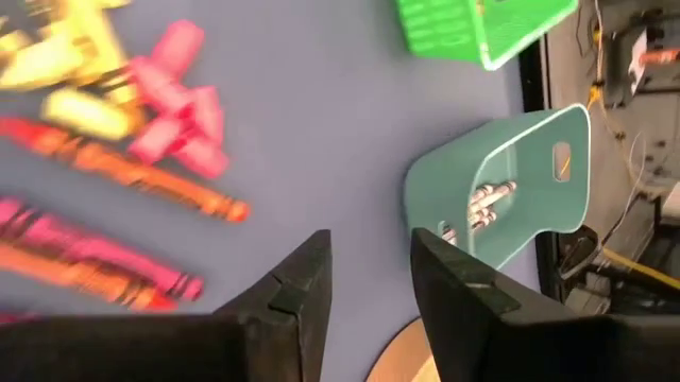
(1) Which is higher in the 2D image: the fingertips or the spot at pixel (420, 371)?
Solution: The fingertips
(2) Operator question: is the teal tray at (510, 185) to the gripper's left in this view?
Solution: No
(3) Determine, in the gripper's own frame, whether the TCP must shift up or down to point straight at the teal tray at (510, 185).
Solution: Down
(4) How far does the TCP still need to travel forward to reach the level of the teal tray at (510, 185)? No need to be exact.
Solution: 0.19 meters
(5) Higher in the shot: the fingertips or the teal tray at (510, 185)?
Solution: The teal tray at (510, 185)
